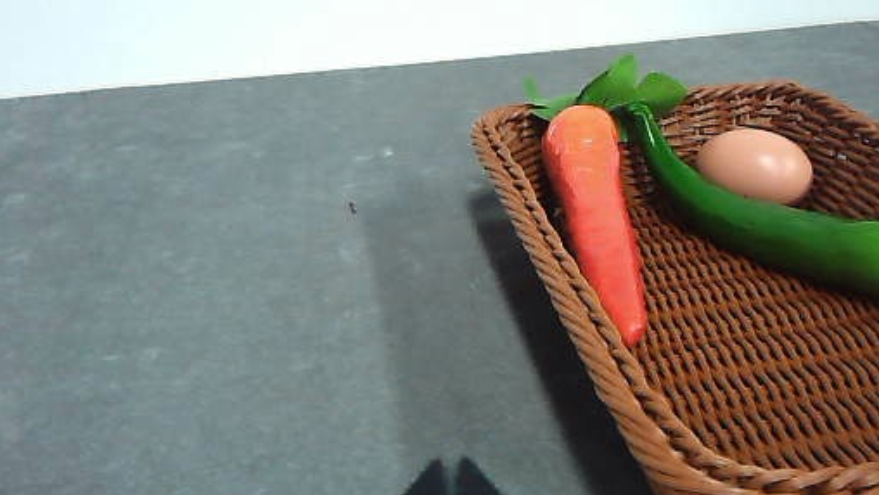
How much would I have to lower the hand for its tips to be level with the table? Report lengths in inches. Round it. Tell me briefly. The drop is 5 in.
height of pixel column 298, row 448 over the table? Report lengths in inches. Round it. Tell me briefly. Its height is 0 in.
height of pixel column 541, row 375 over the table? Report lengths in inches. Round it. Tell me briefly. It's 0 in up.
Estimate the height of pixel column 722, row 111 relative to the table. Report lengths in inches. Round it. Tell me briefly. Its height is 2 in.
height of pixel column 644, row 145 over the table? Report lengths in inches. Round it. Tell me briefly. It's 2 in up.
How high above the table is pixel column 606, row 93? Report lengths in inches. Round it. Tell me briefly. Its height is 3 in.
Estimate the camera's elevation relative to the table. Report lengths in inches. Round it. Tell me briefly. The camera is at 9 in.
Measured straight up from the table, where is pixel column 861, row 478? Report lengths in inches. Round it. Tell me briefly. It's 3 in up.
